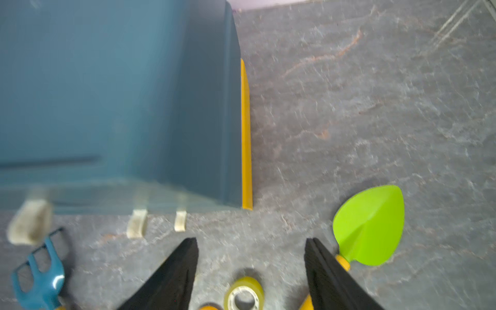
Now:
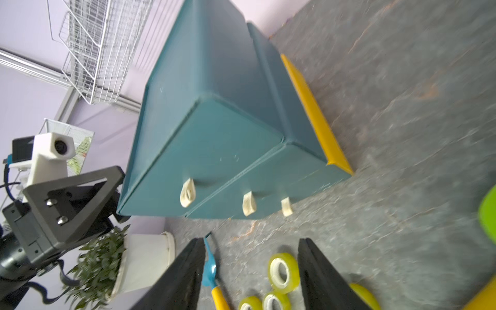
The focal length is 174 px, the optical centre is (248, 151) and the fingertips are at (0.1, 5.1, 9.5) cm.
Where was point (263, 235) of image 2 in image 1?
[156, 233]
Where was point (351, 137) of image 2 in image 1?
[269, 149]
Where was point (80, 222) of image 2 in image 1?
out of view
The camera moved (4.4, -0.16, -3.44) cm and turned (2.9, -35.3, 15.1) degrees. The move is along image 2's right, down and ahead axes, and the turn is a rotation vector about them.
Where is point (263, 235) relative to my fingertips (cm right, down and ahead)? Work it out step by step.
In image 1: (156, 233)
Lens distortion: small
With the camera's turn undone = (156, 233) rotated by (-2.9, 35.3, -15.1) degrees = (293, 243)
Shift in x = 293 - 263 = 30 px
Pixels from centre = 293 - 248 = 45 px
Depth = (focal length · move right - pixels from centre · move ahead) / shift = (174 · 4.4 - 45 · (-3.44)) / 30 = (765.6 - (-154.8)) / 30 = 920.4 / 30 = 30.7 cm
Right of the camera ≈ 2.6 cm
Down from the camera ≈ 13.9 cm
From the fingertips = (right, down, depth) - fingertips = (2.6, 13.9, 30.7) - (0.1, 5.1, 9.5) = (2.5, 8.8, 21.2) cm
Between the fingers? no
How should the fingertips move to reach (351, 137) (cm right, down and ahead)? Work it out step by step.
In image 1: (269, 149)
Lens distortion: small
With the camera's turn undone = (269, 149) rotated by (-2.9, 35.3, -15.1) degrees = (403, 134)
Shift in x = 403 - 351 = 52 px
Pixels from centre = 403 - 248 = 155 px
Depth = (focal length · move right - pixels from centre · move ahead) / shift = (174 · 4.4 - 155 · (-3.44)) / 52 = (765.6 - (-533.2)) / 52 = 1298.8 / 52 = 25.0 cm
Right of the camera ≈ 14.7 cm
Down from the camera ≈ -1.8 cm
From the fingertips = (right, down, depth) - fingertips = (14.7, -1.8, 25.0) - (0.1, 5.1, 9.5) = (14.6, -6.9, 15.5) cm
Between the fingers? no
